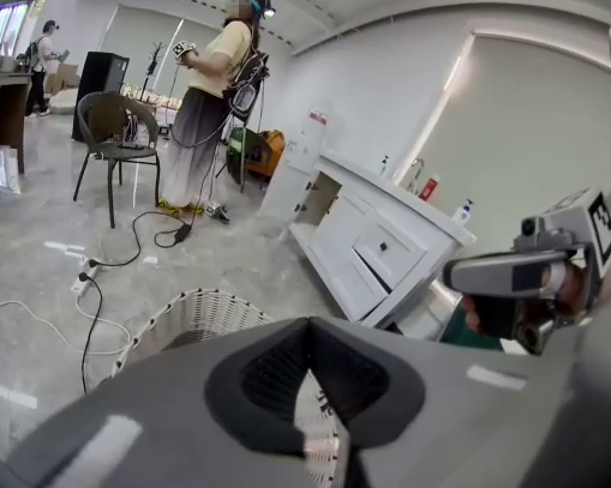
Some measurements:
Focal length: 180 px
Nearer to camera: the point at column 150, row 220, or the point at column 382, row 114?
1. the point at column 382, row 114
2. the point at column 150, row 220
2
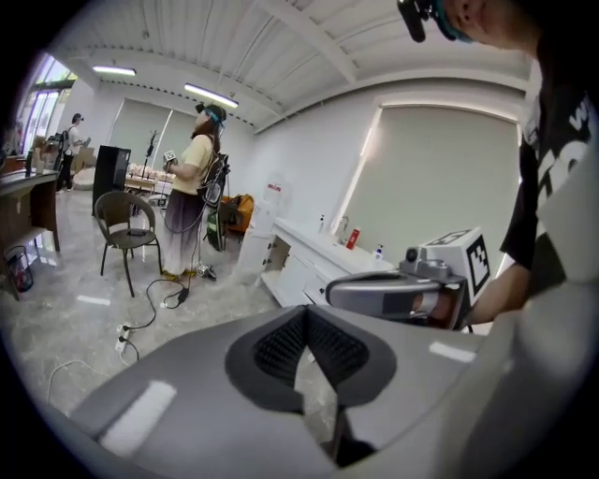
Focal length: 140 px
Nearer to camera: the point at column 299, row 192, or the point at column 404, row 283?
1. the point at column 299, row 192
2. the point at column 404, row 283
2
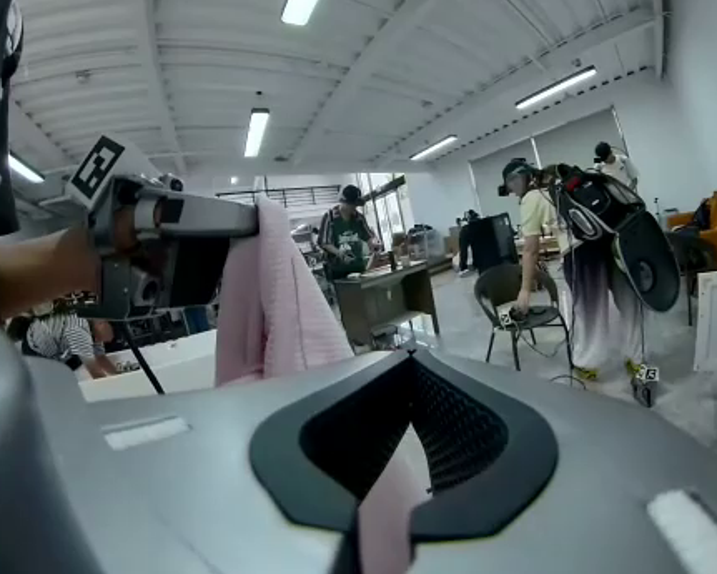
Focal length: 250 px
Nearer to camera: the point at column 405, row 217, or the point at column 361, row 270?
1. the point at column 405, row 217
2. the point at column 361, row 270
2
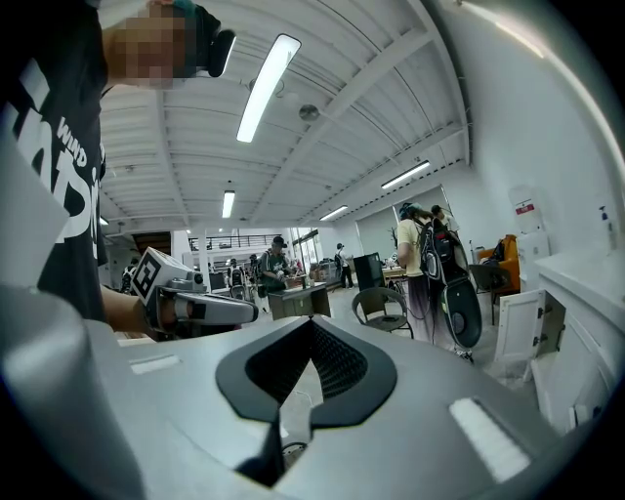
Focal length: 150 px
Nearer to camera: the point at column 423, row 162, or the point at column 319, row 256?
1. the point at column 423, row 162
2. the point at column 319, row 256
1
